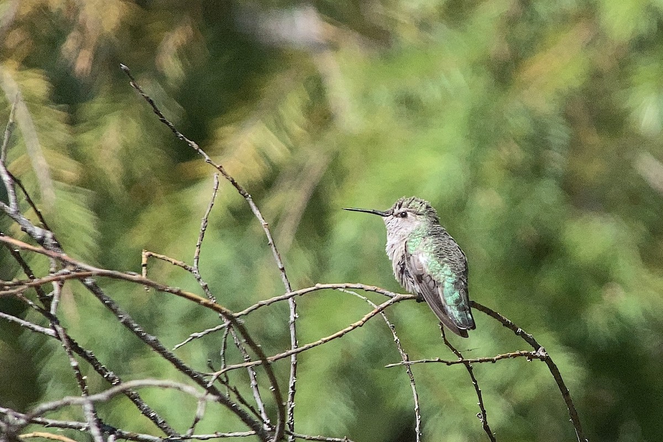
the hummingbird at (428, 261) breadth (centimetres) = 3.4
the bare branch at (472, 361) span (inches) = 2.1
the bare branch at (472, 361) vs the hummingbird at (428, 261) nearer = bare branch
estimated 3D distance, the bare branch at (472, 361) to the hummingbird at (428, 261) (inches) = 6.4
